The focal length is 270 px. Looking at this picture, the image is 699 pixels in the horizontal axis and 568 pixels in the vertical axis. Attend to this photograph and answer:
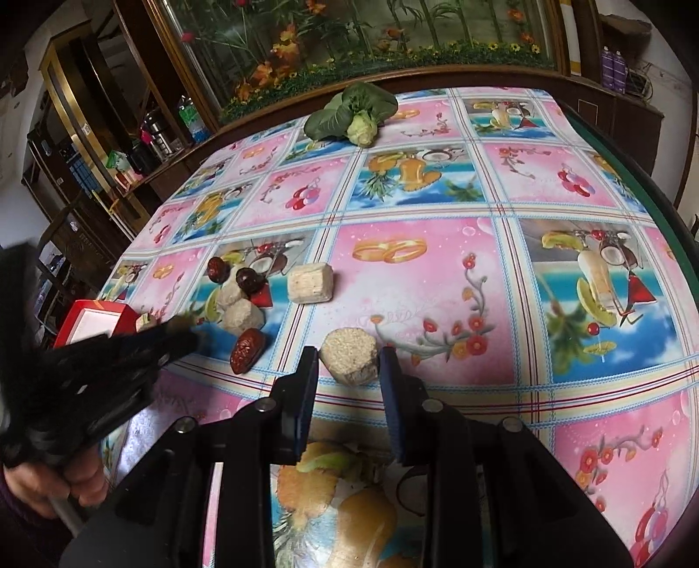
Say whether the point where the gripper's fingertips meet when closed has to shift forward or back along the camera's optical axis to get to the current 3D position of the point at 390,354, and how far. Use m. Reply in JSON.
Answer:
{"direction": "back", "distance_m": 0.021}

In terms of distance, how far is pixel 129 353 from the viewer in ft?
0.40

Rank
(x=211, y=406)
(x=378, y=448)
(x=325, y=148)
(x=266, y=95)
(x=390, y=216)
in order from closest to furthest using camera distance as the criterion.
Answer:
(x=378, y=448) → (x=211, y=406) → (x=390, y=216) → (x=325, y=148) → (x=266, y=95)

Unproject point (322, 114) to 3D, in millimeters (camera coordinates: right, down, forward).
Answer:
(-36, -254, 334)

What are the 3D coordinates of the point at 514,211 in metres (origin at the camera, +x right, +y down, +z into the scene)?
(0.133, -0.061, 0.177)

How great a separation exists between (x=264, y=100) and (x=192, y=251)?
117.8 centimetres

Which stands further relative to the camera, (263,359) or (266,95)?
(266,95)

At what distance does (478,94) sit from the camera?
318 millimetres

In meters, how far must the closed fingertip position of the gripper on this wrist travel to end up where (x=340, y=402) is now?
0.03

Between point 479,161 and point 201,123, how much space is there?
1488 millimetres

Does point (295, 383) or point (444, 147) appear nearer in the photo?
point (295, 383)

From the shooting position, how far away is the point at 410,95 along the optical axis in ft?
1.22

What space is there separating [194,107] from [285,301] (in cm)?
150.7

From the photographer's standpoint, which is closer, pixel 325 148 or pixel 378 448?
pixel 378 448

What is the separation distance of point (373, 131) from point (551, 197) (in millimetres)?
234

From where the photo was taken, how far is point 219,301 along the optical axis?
0.20 m

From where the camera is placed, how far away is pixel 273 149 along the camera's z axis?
1.403 ft

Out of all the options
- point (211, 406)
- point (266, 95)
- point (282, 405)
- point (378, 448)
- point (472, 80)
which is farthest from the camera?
point (266, 95)

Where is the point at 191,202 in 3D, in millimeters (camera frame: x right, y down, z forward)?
(-287, -159, 417)

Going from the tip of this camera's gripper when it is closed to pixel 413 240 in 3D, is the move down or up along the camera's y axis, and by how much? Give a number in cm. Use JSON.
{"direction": "up", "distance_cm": 7.2}

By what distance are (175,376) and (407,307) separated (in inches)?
7.32

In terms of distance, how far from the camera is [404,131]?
32.7cm

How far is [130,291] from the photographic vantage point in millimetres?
299

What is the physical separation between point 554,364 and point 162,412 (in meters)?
0.27

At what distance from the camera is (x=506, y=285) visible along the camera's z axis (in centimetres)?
14.4

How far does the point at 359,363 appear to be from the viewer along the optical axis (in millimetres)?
111

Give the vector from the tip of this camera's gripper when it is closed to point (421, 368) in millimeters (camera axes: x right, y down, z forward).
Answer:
(38, 5, 3)
